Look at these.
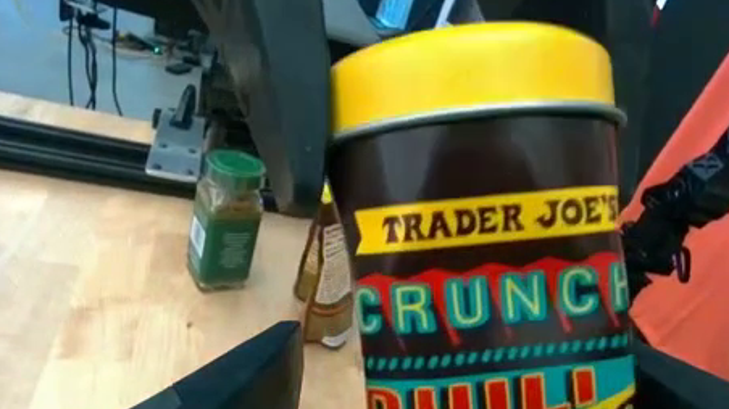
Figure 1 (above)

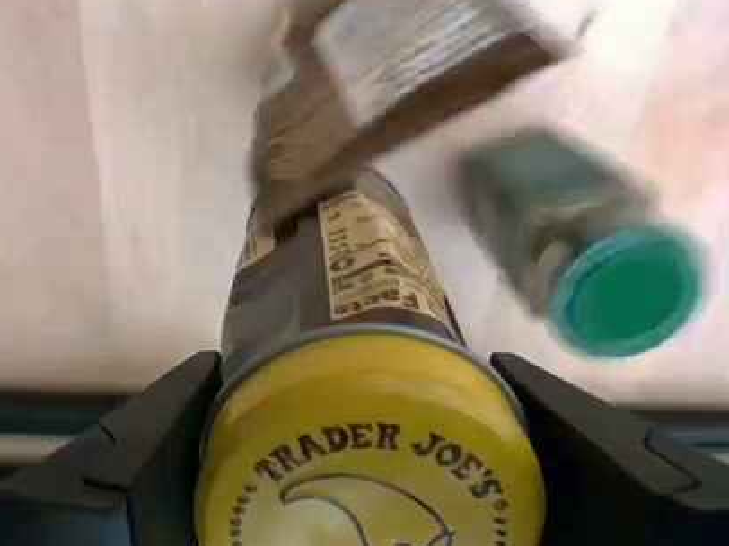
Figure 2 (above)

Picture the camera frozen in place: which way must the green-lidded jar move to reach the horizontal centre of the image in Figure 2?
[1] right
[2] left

2

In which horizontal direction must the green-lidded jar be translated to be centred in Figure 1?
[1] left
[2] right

2

